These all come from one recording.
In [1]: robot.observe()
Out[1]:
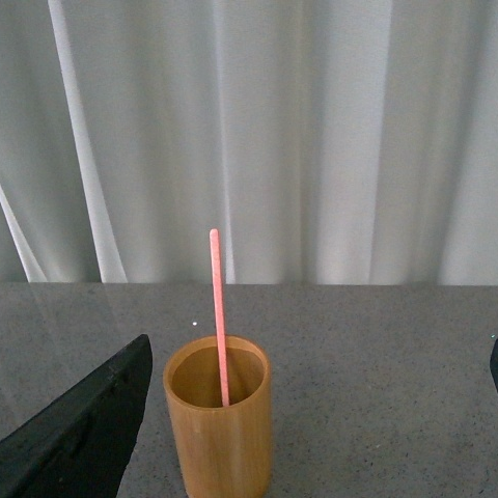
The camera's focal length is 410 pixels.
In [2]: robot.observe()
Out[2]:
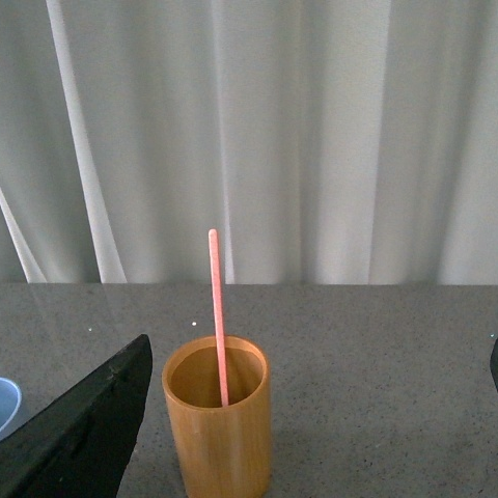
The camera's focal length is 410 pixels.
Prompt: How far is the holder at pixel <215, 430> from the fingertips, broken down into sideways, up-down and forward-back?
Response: 0.053 m left / 0.182 m down / 0.113 m forward

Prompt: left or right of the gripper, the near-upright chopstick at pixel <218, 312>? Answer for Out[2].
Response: Left

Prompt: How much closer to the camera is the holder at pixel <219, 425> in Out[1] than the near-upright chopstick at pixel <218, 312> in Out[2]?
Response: 0.051 m

